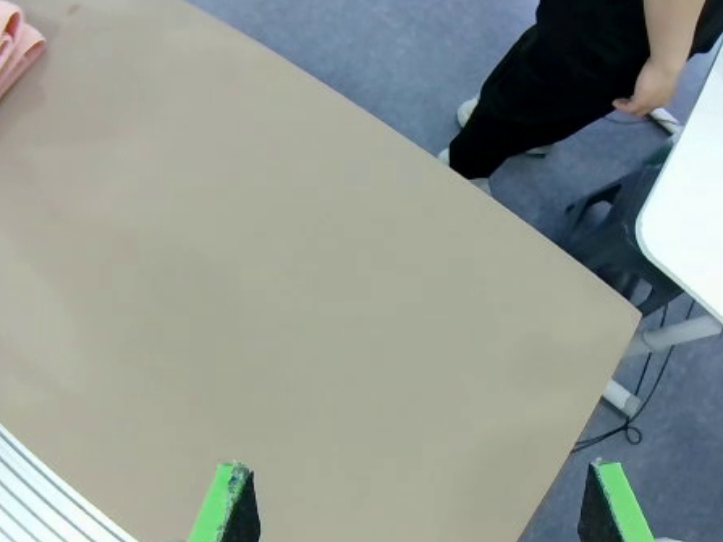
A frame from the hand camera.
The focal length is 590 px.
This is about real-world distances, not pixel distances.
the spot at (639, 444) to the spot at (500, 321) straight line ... 47.6 inches
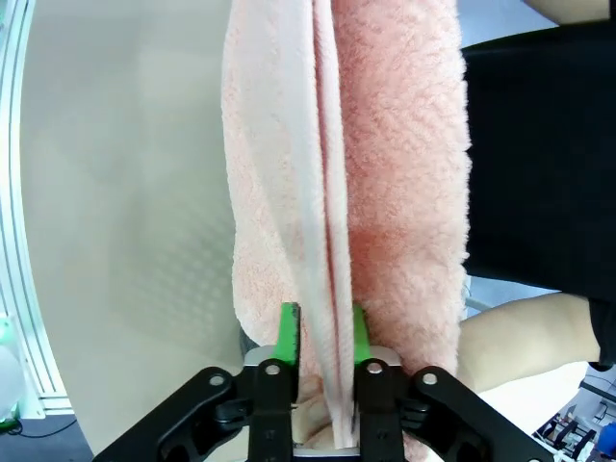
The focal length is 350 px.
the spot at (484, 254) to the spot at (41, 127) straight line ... 26.1 inches
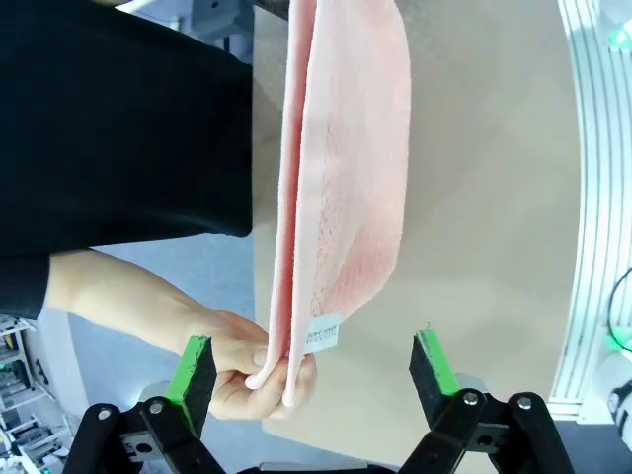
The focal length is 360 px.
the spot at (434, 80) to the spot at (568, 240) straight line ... 13.5 inches
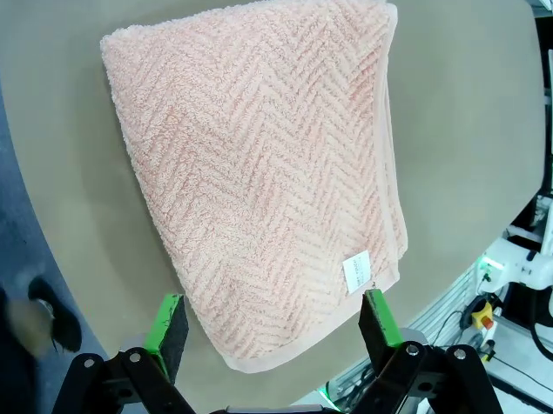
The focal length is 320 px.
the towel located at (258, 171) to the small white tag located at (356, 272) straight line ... 5.2 inches
